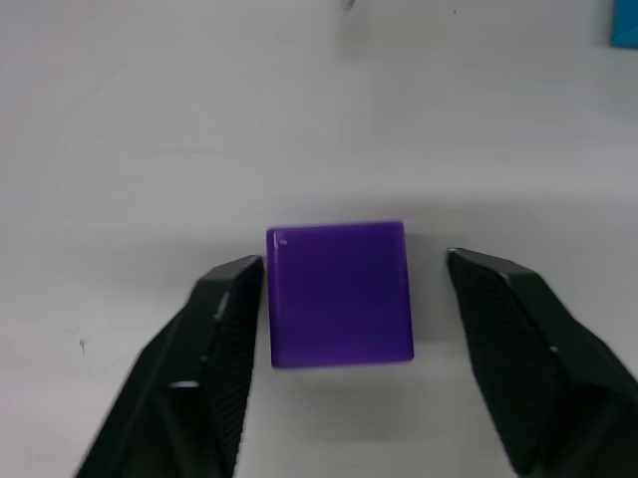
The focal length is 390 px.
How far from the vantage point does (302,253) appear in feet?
0.279

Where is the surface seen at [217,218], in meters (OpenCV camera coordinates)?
(-0.027, -0.005, 0.104)

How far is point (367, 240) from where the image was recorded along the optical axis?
0.281 feet

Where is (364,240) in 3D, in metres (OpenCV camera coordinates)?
(0.010, 0.001, 0.086)

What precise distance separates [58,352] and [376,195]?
0.094 m

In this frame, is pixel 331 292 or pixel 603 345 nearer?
pixel 603 345

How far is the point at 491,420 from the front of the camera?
8.0 cm

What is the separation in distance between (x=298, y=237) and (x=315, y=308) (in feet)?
0.052

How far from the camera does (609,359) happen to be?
0.062 m

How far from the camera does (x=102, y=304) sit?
103mm

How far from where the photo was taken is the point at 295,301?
0.084m

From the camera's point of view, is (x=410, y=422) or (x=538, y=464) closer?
(x=538, y=464)

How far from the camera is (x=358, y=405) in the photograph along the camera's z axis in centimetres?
9.2

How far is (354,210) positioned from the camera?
4.07 inches

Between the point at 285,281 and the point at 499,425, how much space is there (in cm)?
5.2

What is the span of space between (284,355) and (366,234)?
0.031 metres

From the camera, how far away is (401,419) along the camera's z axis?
0.089 metres

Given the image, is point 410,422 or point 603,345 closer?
point 603,345

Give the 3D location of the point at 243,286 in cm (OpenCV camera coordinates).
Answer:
(-1.6, 1.1, 8.4)

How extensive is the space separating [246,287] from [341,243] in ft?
0.075

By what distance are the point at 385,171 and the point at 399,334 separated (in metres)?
0.043
